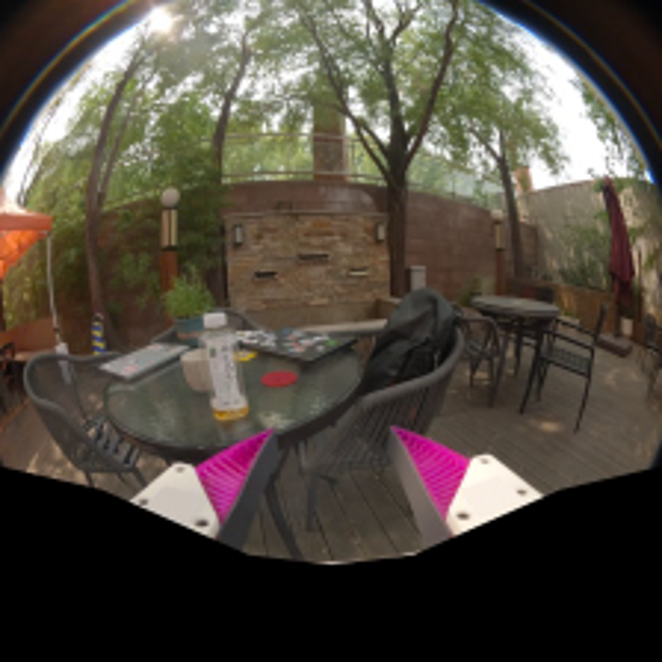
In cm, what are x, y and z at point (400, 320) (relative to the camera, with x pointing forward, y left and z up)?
(85.2, -22.9, 3.0)

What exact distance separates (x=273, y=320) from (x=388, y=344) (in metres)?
3.035

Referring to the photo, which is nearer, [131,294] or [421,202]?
[131,294]

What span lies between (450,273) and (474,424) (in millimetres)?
3637

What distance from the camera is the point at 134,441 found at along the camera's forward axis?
1.078 ft

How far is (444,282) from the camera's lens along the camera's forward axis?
4461 mm

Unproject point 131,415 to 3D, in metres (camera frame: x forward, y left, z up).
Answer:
(0.391, 0.421, -0.180)

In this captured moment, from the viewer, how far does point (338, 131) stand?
11.048ft

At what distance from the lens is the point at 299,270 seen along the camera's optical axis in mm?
3729

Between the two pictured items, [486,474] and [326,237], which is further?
[326,237]

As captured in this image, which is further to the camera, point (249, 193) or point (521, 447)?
point (249, 193)

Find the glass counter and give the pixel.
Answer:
[164,409]

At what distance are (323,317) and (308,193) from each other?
1942 mm

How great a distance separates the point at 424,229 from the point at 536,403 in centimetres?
350.1

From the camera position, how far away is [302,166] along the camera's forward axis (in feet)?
11.208

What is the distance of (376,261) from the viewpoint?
13.149 ft

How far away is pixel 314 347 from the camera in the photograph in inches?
30.62

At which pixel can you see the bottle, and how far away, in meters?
[223, 370], 0.418 meters

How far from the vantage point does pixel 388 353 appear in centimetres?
85.2
